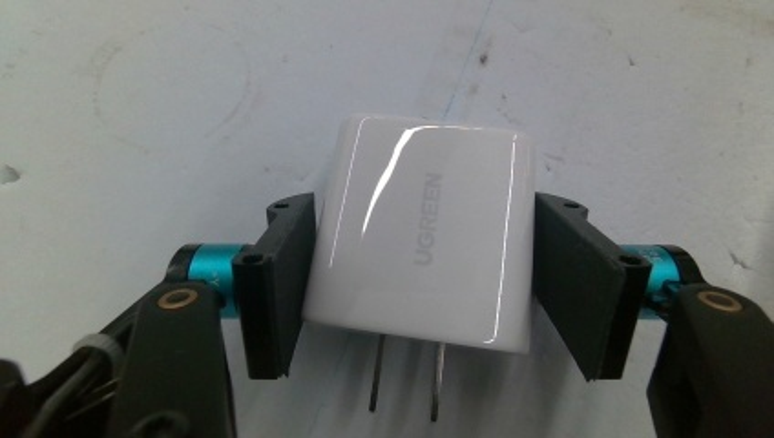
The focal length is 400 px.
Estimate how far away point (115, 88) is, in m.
0.127
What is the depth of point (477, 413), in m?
0.095
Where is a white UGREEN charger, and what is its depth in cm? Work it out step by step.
Pixel: (422, 261)
Edges: (415, 337), (443, 125)
Apparent size = √((443 - 415)² + (337 - 125)²) = 214 px
True size ≈ 4.3 cm
Depth = focal length × true size / apparent size = 400 × 4.3 / 214 = 8.0 cm
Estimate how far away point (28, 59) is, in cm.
13.1
